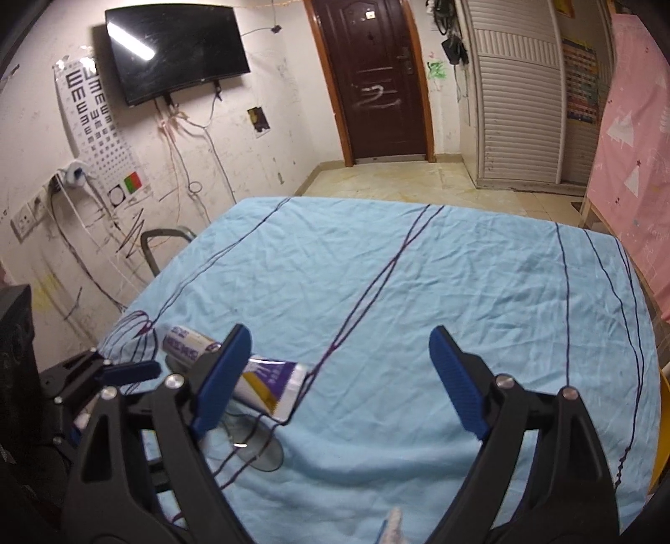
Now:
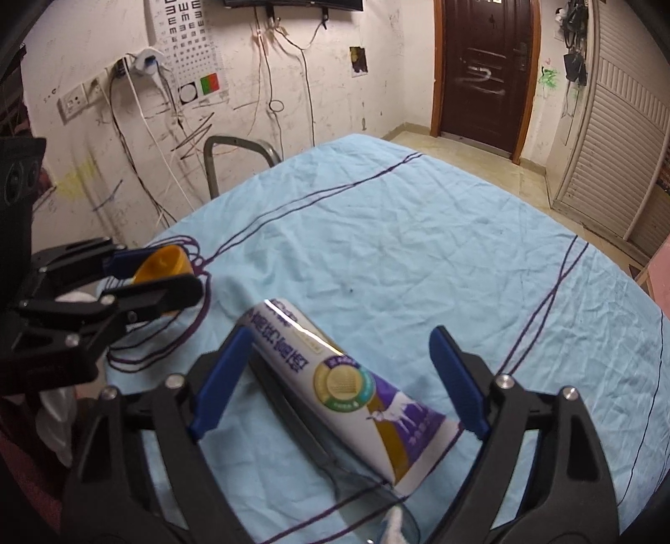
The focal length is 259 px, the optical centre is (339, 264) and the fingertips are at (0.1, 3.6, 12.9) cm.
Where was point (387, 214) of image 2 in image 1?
[259, 254]
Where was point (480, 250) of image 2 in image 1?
[326, 252]
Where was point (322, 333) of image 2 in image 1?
[217, 340]
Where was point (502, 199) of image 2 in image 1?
[352, 207]
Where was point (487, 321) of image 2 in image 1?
[328, 299]
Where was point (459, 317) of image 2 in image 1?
[306, 303]
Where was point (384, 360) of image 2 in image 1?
[256, 344]
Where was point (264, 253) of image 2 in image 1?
[185, 304]
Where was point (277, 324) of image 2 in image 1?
[187, 341]
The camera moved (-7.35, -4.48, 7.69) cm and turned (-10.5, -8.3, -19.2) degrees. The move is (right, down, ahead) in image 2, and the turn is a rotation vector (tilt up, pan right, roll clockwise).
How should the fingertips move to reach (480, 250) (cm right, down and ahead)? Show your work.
Match in image 1: (326, 252)
Lens distortion: too large to triangulate
Depth ≈ 17.9 cm
Right of the camera ≈ 11.0 cm
Down from the camera ≈ -1.1 cm
Offset = (right, down, depth) − fingertips = (11.0, -1.1, 17.9) − (0.1, 3.6, 12.9) = (10.9, -4.7, 5.0) cm
Would the fingertips close on that exact spot? no
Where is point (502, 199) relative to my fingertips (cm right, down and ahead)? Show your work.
Match in image 1: (352, 207)
Lens distortion: too large to triangulate
Depth ≈ 22.0 cm
Right of the camera ≈ 16.6 cm
Down from the camera ≈ -6.6 cm
Offset = (right, down, depth) − fingertips = (16.6, -6.6, 22.0) − (0.1, 3.6, 12.9) = (16.5, -10.2, 9.1) cm
Would the fingertips close on that exact spot? no
